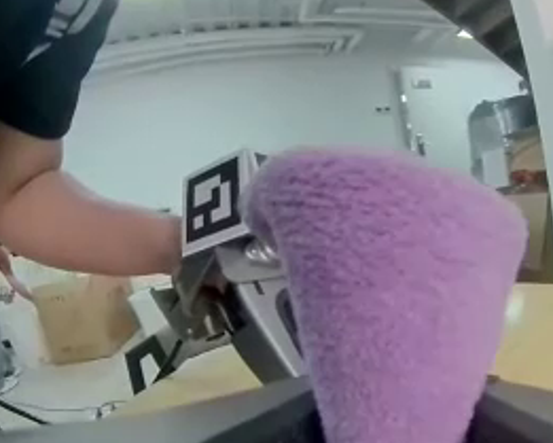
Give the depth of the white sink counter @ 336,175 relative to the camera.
There isn't a white sink counter in this view.
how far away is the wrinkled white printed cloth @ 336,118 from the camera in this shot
I can't spot any wrinkled white printed cloth.
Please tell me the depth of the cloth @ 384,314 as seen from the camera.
Around 0.062 metres.
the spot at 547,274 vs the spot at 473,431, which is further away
The spot at 547,274.
